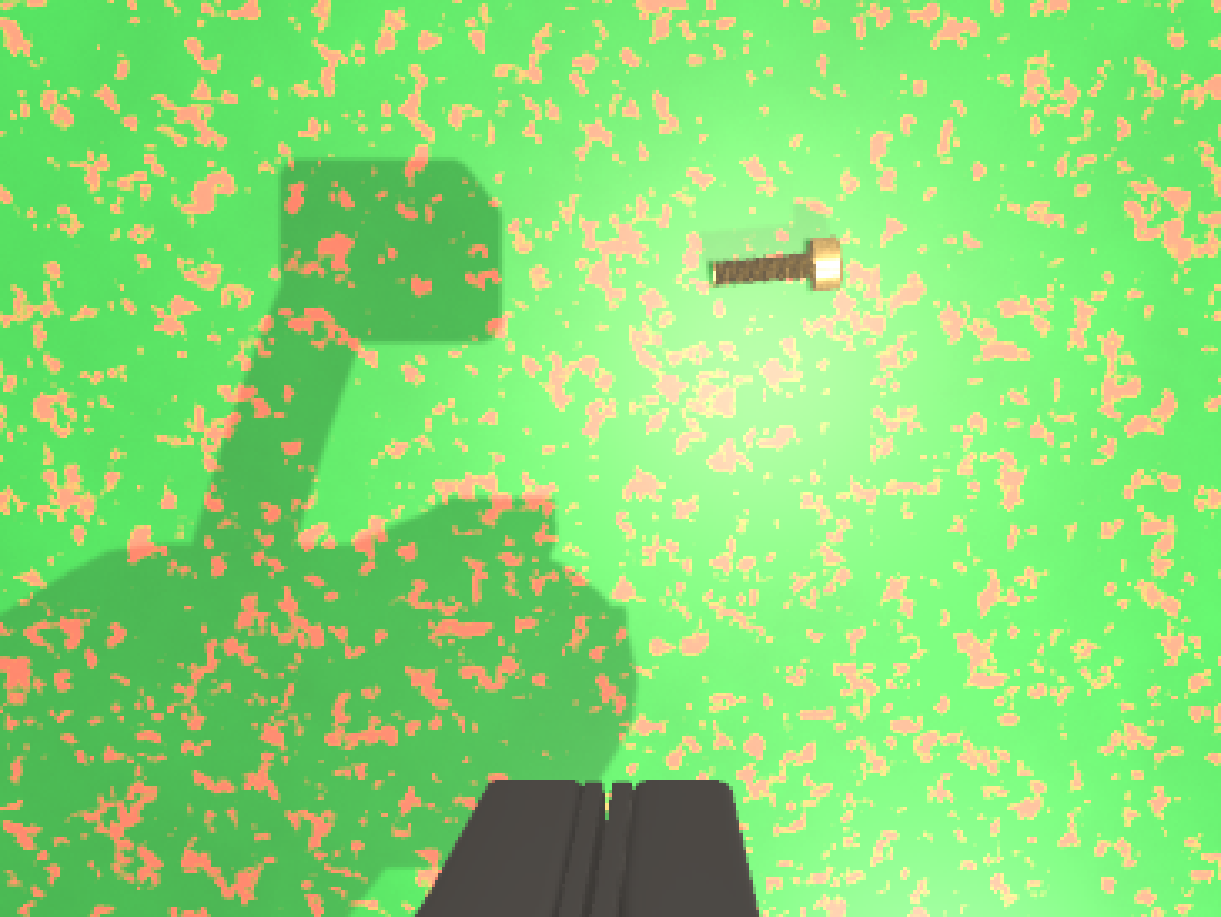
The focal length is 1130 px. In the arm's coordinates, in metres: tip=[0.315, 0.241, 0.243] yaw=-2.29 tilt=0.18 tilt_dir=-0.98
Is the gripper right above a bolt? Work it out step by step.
Bolt: pixel (787, 266)
Where the gripper would land: (647, 487)
Offset right in the image ≈ 0.041 m
Offset up in the image ≈ 0.067 m
Image right, in the arm's axes = (cos(yaw), sin(yaw)) = (cos(-2.29), sin(-2.29)) = (-0.659, -0.752)
Image up, in the arm's axes = (-sin(yaw), cos(yaw)) = (0.752, -0.659)
Move = offset right · image right + offset up · image up = 0.041 · (-0.659, -0.752) + 0.067 · (0.752, -0.659) = (0.023, -0.075) m
New position = tip + move = (0.315, 0.241) + (0.023, -0.075) = (0.338, 0.166) m
Distance to move = √(0.023² + (-0.075)²) = 0.078 m
Lined up (within 0.02 m)? 0.078 ≥ 0.02, so no
